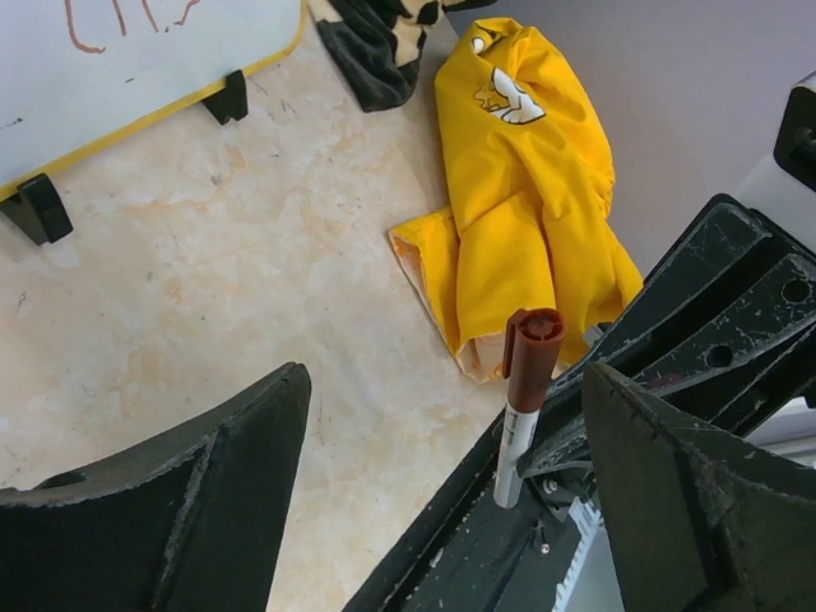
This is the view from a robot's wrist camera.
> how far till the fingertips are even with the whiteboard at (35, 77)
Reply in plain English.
Depth-wise, along the approach, the whiteboard at (35, 77) lies in front of the fingers by 0.143 m.
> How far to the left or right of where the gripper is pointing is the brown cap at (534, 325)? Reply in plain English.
For the fingers to line up with the brown cap at (534, 325), the hand should shift 0.022 m to the right.
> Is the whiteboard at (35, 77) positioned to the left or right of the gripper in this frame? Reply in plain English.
In the photo, the whiteboard at (35, 77) is found to the left of the gripper.
